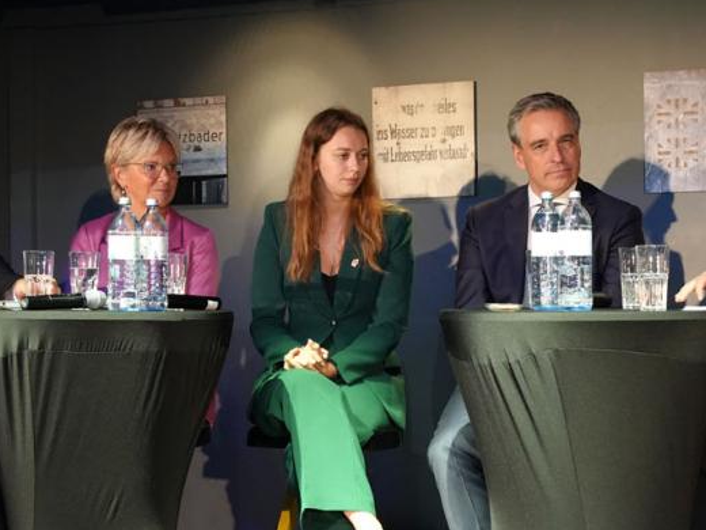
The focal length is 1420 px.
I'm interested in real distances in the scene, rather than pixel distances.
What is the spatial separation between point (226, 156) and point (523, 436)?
3090mm

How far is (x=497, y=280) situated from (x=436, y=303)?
3.79ft

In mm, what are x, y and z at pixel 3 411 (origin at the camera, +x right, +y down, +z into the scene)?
(-796, 335, 3289)

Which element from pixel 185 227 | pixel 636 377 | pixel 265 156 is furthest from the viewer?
pixel 265 156

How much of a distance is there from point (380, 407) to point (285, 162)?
5.86 feet

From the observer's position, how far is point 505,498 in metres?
3.08

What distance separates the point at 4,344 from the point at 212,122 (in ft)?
9.00

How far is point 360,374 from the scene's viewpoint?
4.24 metres

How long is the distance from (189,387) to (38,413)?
352 mm

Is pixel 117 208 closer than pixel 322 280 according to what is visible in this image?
No

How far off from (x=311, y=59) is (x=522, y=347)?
2.97 metres

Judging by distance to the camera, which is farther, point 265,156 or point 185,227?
point 265,156

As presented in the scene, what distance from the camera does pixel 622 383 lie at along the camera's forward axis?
9.48ft

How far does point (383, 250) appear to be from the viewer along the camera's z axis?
4448 millimetres

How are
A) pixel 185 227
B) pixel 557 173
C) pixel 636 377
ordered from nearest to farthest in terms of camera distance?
pixel 636 377 → pixel 557 173 → pixel 185 227

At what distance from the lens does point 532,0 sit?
5323mm

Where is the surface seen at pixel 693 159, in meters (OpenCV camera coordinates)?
(1.23, -0.38, 5.05)

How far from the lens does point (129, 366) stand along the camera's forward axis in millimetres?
3245

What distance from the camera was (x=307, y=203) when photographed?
14.7ft

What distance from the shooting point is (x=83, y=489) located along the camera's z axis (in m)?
3.30

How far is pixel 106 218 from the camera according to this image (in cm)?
503

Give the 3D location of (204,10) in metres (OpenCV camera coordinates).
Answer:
(-0.61, -1.04, 5.90)
